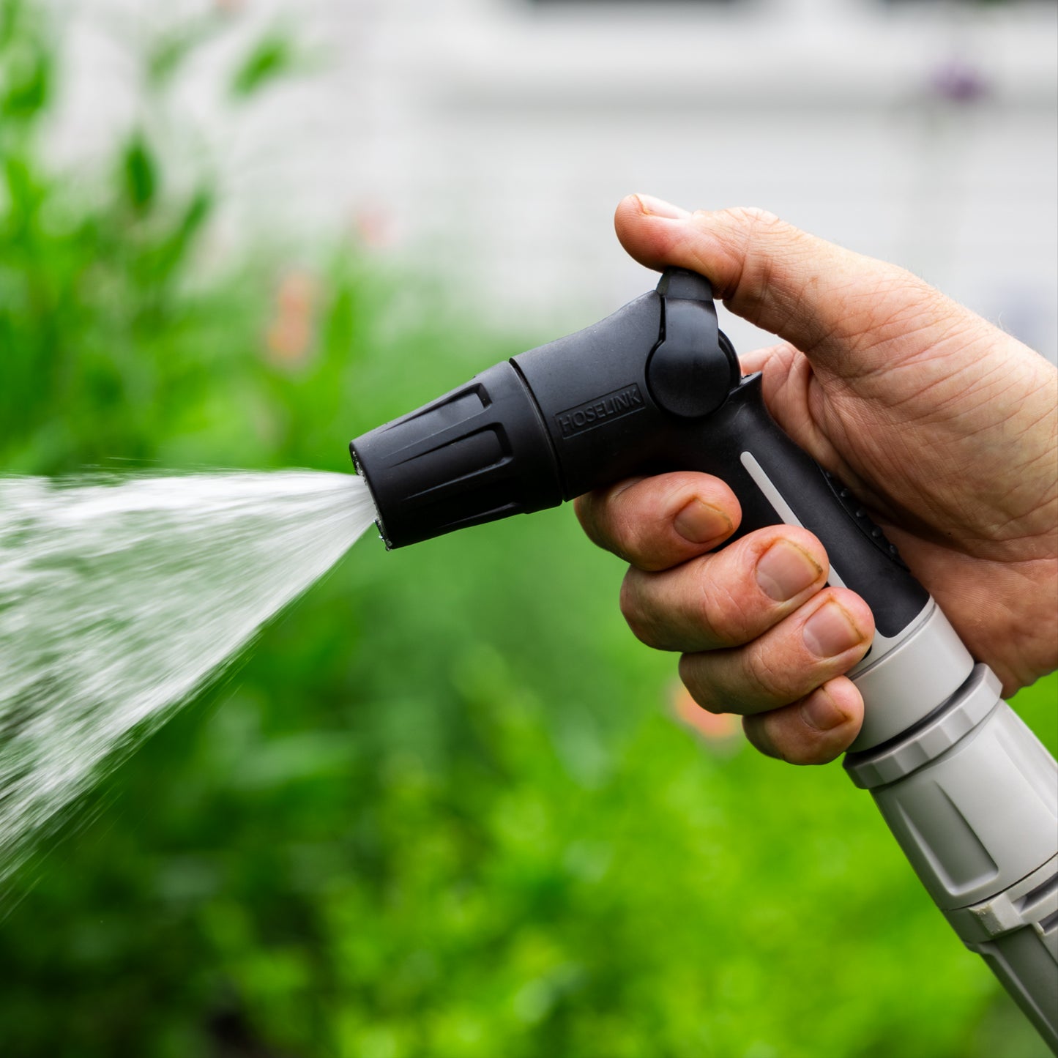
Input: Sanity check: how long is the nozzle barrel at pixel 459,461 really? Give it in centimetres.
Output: 3.5
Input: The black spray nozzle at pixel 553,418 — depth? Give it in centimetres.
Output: 33.0
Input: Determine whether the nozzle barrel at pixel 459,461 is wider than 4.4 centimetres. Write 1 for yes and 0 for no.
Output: 0
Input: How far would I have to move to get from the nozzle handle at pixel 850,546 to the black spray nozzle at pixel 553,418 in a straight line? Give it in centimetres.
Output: 7.2
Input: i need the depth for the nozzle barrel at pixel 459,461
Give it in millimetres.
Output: 327
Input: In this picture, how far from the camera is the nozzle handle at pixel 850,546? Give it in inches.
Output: 14.0
